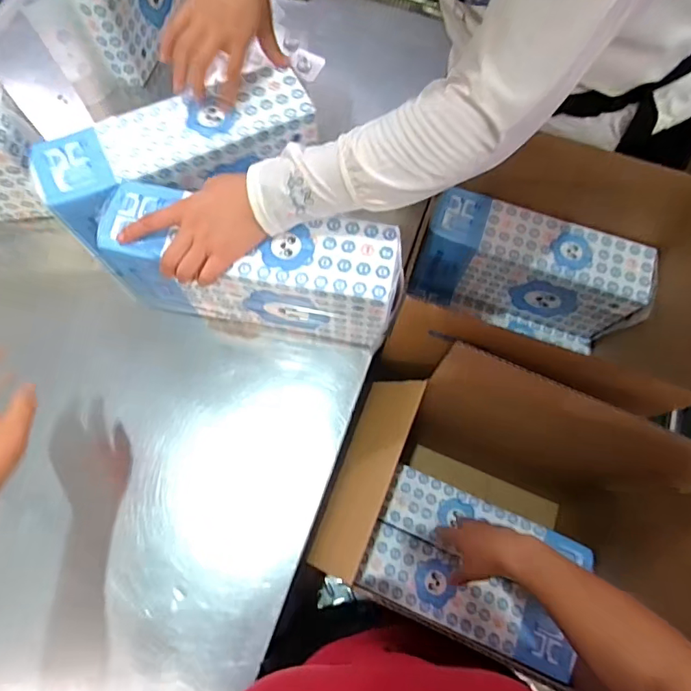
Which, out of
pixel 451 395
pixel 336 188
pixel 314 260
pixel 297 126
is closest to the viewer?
pixel 336 188

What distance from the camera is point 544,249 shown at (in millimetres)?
677

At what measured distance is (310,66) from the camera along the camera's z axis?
792mm

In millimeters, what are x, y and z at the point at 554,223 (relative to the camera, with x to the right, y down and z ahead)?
(304, -178, 696)

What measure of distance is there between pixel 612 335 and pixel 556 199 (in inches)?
9.18

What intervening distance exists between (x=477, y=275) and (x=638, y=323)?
23.8 centimetres

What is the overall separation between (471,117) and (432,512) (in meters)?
0.540

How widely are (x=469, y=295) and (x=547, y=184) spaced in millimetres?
205

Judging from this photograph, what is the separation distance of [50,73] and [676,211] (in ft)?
3.306

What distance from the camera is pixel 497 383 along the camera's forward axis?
1235 mm

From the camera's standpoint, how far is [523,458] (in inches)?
45.16

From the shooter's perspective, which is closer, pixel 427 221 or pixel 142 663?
pixel 142 663

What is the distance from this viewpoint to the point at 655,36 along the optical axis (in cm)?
47.5

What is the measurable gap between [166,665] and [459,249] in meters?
0.630

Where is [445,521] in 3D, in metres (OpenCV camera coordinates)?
(0.148, 0.261, 0.708)

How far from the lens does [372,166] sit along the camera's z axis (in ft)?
1.386

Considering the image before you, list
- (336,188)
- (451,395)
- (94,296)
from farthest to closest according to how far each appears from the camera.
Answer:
(451,395) > (94,296) > (336,188)

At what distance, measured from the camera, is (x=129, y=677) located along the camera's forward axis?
0.511 m

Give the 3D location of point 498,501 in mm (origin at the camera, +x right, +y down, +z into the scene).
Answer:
(276, 282, 863)

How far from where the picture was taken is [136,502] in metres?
0.575

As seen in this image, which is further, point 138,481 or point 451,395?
point 451,395

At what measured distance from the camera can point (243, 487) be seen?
23.45 inches
